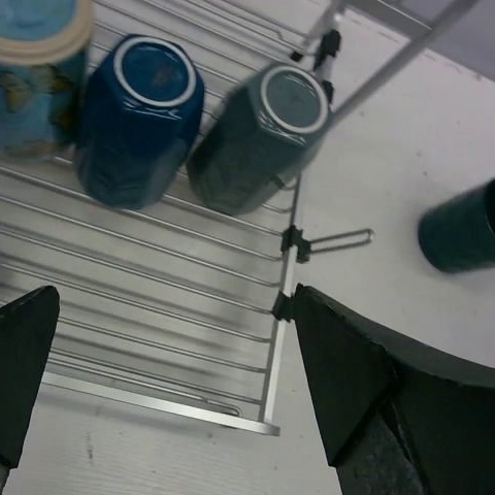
To be level with the light blue butterfly mug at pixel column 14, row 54, the gripper must still advance 5 inches.
Laterally, the light blue butterfly mug lies away from the gripper tips by 3 inches to the left.
